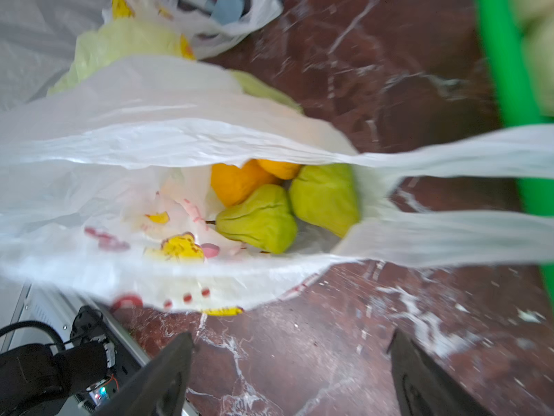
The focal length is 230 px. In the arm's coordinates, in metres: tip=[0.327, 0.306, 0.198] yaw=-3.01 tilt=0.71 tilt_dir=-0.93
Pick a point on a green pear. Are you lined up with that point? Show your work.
Green pear: pixel (259, 223)
Going straight down, the gripper lands at: (354, 279)
Error right in the picture: about -0.072 m
Error up in the picture: about 0.055 m
Picture right, in the arm's axes = (cos(yaw), sin(yaw)) = (cos(-3.01), sin(-3.01)) = (-0.991, -0.131)
Picture up, in the arm's axes = (-sin(yaw), cos(yaw)) = (0.131, -0.991)
Move = error right * picture right + error up * picture up = -0.072 * (-0.991, -0.131) + 0.055 * (0.131, -0.991) = (0.079, -0.045) m
Goal = tip + move = (0.327, 0.306) + (0.079, -0.045) = (0.406, 0.261) m
Length of the move = sqrt(0.079^2 + (-0.045)^2) = 0.091 m
Lined up (within 0.02 m)? 0.091 >= 0.02, so no
